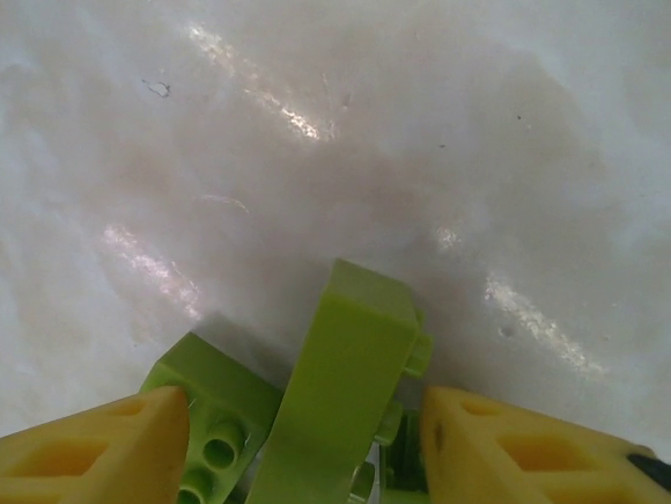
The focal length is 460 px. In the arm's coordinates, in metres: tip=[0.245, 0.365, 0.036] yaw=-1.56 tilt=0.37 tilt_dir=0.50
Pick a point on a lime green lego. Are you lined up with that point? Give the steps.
Lime green lego: pixel (366, 341)
Going straight down, the gripper lands at: (304, 408)
Offset right in the image ≈ 0.012 m
Offset up in the image ≈ 0.017 m
Image right, in the arm's axes = (cos(yaw), sin(yaw)) = (cos(-1.56), sin(-1.56)) = (0.011, -1.000)
Image up, in the arm's axes = (-sin(yaw), cos(yaw)) = (1.000, 0.011)
Move = offset right · image right + offset up · image up = 0.012 · (0.011, -1.000) + 0.017 · (1.000, 0.011) = (0.017, -0.012) m
Target = tip + move = (0.245, 0.365) + (0.017, -0.012) = (0.262, 0.353) m
Distance to move = √(0.017² + (-0.012)²) = 0.021 m
Lined up (within 0.02 m)? 0.021 ≥ 0.02, so no
